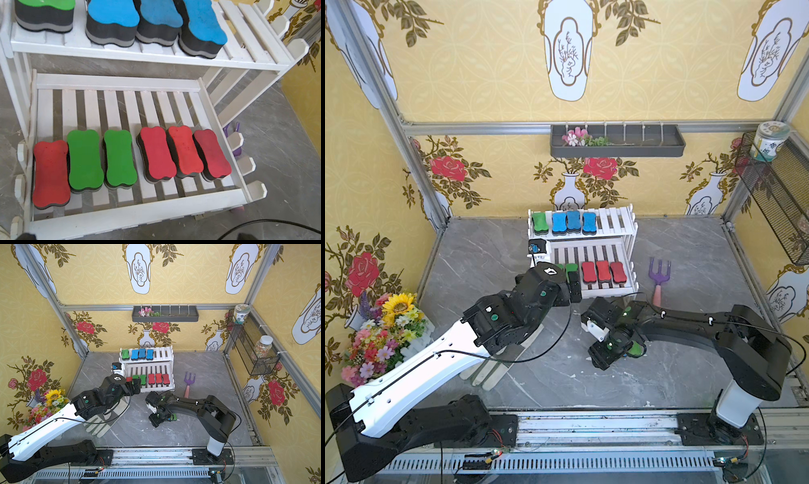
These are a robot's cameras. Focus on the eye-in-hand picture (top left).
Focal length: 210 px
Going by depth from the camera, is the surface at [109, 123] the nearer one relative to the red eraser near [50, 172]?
No
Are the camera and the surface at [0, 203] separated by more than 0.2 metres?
Yes
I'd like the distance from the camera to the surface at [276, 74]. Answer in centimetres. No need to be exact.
27 centimetres
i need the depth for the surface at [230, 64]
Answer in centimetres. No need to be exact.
22 centimetres
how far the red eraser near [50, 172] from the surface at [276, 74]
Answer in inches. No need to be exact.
11 inches
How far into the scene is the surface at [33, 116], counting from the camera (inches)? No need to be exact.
10 inches
